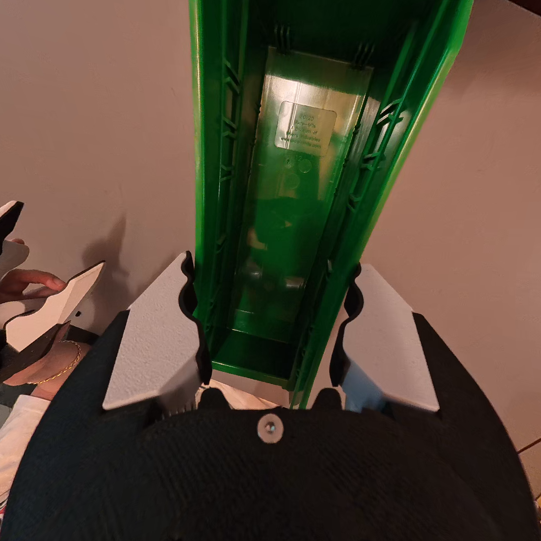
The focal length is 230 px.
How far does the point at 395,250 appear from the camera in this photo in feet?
0.95

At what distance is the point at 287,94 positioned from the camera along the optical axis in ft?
0.55

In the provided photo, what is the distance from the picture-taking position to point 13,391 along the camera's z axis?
1782mm

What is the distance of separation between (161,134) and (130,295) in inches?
9.81

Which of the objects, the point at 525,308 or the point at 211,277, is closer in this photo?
the point at 211,277

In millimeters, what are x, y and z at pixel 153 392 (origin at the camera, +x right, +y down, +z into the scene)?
(-31, 32, 60)

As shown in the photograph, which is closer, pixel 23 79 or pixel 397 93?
pixel 397 93

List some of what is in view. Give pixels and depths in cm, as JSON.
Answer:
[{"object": "top bin", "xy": [307, 204], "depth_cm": 19.3}]

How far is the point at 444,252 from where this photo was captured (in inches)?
11.20

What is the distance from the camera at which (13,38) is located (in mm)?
247

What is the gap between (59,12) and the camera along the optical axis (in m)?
0.23

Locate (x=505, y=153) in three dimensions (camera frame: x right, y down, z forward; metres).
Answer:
(0.244, -0.122, 0.235)

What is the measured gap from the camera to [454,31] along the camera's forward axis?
0.264 ft

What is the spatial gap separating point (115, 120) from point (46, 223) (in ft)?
0.64

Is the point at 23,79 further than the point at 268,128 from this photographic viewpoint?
Yes

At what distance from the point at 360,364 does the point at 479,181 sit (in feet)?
0.98

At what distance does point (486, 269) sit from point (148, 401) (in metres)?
0.38

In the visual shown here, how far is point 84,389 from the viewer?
6.0 centimetres
